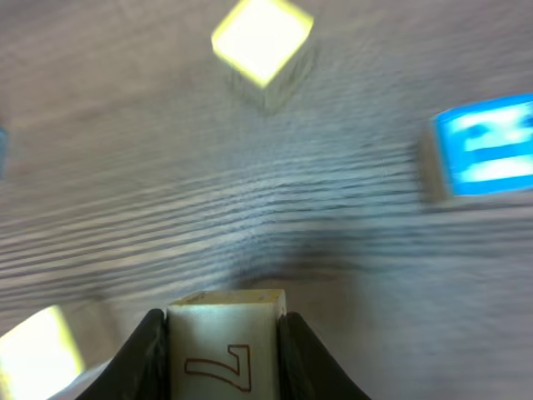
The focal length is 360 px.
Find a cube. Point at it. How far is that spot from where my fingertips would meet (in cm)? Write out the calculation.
Where the fingertips would meet: at (235, 330), depth ≈ 9.5 cm
Cube: at (490, 146), depth ≈ 11.4 cm
Forward = object depth - fingertip depth = 11.4 - 9.5 = 1.9 cm
Right of the fingertips ≈ 8.1 cm
Down from the fingertips ≈ -5.1 cm
Total distance = sqrt(forward^2 + right^2 + down^2) = sqrt(1.9^2 + 8.1^2 + (-5.1)^2) = 9.8 cm
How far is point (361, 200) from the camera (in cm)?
15.1
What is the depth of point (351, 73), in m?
0.160
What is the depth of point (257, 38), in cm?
13.8
